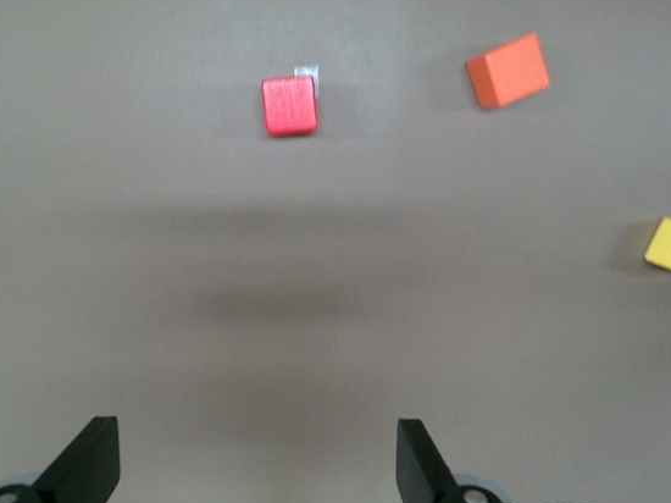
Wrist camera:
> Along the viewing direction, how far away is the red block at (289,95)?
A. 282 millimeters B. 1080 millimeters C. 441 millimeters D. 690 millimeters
C
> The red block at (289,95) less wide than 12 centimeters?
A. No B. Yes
B
